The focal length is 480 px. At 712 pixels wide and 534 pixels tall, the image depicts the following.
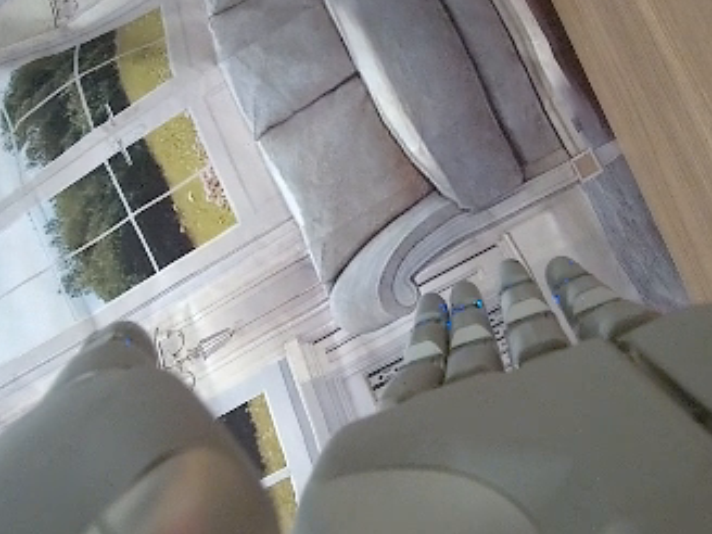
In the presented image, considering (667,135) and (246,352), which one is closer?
(667,135)

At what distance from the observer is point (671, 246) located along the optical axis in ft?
1.545

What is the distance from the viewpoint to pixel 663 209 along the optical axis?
45.4cm

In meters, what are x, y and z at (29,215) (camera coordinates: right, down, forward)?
(-0.446, -0.066, 0.697)

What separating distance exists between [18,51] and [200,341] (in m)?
0.508

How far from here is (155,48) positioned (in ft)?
2.197

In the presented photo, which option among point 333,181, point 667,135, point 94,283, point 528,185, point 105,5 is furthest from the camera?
point 105,5

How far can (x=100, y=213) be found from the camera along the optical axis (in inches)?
26.46

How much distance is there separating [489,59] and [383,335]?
32.2cm

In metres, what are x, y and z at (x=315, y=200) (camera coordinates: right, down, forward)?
(-0.048, -0.077, 0.603)

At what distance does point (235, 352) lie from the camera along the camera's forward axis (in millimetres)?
614

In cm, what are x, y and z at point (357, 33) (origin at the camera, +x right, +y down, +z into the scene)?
(0.3, -26.3, 58.3)

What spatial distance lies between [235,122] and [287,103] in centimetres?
7.3

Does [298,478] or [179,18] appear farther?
[179,18]

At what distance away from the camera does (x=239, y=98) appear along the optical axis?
0.617m

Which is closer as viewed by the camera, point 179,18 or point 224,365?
point 224,365

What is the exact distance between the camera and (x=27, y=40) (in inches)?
30.14

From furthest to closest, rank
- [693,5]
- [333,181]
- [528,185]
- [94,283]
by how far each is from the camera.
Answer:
1. [94,283]
2. [333,181]
3. [528,185]
4. [693,5]

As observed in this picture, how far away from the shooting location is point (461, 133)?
1.824 ft

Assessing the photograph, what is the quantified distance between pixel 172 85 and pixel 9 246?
31.3 cm

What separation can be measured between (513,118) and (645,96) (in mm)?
161

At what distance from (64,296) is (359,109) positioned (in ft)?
1.522

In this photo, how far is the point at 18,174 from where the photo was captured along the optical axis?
711 millimetres
